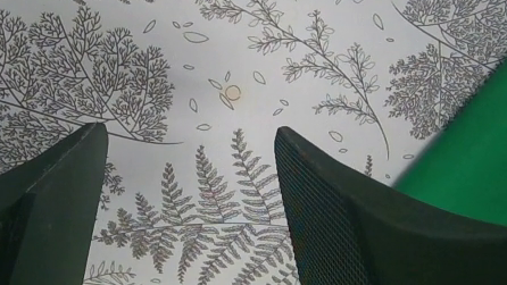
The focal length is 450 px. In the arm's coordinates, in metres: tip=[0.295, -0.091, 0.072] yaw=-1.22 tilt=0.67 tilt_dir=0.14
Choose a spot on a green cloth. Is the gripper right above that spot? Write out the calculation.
Green cloth: at (493, 168)
Spot straight below the gripper: (168, 93)
Error right in the image ≈ 0.169 m
Error up in the image ≈ -0.044 m
Image right, in the arm's axes = (cos(yaw), sin(yaw)) = (cos(-1.22), sin(-1.22)) = (0.344, -0.939)
Image up, in the arm's axes = (-sin(yaw), cos(yaw)) = (0.939, 0.344)
Move = error right × image right + error up × image up = 0.169 × (0.344, -0.939) + (-0.044) × (0.939, 0.344) = (0.017, -0.174) m
New position = tip + move = (0.295, -0.091) + (0.017, -0.174) = (0.312, -0.265) m
Length of the move = √(0.017² + (-0.174)²) = 0.175 m
Lined up (within 0.02 m)? 0.175 ≥ 0.02, so no
